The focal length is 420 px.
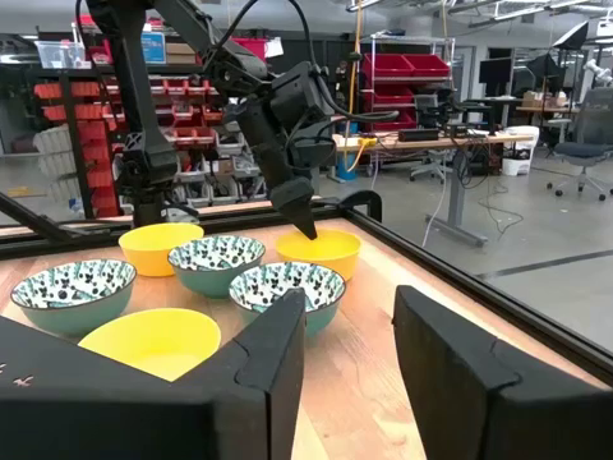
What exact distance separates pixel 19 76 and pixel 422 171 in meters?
4.759

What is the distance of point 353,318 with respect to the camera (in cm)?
45.8

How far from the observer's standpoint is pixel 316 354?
15.65 inches

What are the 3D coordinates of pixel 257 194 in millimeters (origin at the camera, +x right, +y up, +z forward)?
(-301, 215, 2525)

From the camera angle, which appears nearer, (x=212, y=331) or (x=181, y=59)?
(x=212, y=331)

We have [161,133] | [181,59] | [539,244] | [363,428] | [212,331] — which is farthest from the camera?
[539,244]

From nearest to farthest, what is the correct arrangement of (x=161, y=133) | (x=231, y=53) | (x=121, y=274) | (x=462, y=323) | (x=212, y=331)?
(x=462, y=323) → (x=212, y=331) → (x=121, y=274) → (x=231, y=53) → (x=161, y=133)

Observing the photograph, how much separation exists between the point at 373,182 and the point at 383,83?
126.8 cm

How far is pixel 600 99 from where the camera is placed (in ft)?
13.560

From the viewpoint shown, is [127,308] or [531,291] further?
[531,291]

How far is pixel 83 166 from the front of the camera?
2644 millimetres

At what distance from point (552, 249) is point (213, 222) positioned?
9.081ft

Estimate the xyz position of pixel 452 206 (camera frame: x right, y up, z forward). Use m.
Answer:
(1.134, 0.182, 3.173)

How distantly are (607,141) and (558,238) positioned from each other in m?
1.746

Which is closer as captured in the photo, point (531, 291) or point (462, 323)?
point (462, 323)

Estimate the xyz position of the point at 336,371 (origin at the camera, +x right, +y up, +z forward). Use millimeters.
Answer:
(27, -129, 372)

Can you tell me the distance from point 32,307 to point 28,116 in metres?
5.461

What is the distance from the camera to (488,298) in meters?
0.483

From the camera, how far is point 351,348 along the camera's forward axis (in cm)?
40.4

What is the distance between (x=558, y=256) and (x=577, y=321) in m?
0.847

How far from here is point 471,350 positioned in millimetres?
69

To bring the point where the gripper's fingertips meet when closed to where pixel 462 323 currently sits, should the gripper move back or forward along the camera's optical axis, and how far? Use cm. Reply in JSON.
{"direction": "back", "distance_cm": 2.9}

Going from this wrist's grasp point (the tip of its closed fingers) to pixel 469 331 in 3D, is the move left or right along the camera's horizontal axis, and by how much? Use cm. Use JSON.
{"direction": "right", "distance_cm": 2.0}

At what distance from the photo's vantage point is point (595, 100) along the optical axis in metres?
4.163

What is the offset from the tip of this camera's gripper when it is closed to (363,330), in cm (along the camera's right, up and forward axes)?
(5.0, -8.8, 32.8)

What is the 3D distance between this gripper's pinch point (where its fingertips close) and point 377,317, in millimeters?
367

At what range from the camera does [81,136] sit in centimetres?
261.5
